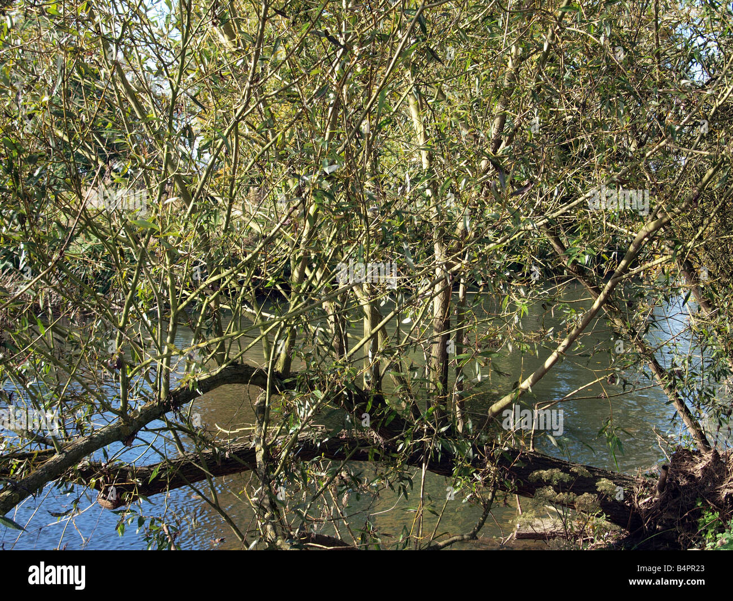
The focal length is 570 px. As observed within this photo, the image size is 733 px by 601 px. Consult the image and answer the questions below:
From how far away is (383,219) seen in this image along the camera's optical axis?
271cm

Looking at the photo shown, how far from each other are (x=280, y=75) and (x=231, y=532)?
15.2 feet

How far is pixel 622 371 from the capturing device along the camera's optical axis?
4695 mm

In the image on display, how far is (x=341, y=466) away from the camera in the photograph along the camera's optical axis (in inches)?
131

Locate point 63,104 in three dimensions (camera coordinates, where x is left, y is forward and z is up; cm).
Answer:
(124, 235, 81)

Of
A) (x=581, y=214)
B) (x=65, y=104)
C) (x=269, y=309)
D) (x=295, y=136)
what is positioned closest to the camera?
(x=65, y=104)

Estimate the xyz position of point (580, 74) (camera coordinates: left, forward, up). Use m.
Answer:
(-1.41, 3.77, 1.49)

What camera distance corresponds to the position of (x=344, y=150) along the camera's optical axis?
264 cm

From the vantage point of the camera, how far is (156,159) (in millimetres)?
3086

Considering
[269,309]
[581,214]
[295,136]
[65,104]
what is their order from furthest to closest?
[581,214]
[269,309]
[295,136]
[65,104]

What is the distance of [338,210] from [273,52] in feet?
2.40

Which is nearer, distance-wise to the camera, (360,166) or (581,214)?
(360,166)

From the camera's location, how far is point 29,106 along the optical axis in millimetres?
2789

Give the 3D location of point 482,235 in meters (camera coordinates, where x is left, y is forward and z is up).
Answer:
(-0.60, 2.94, 0.33)

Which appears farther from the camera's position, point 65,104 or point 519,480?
point 519,480

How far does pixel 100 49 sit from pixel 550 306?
358cm

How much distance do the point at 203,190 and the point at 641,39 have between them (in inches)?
135

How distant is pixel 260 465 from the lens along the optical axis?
3270mm

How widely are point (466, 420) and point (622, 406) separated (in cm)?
663

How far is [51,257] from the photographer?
2.59m

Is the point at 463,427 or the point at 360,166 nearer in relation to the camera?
the point at 360,166

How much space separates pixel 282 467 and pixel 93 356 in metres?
1.22

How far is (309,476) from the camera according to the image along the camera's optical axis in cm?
338
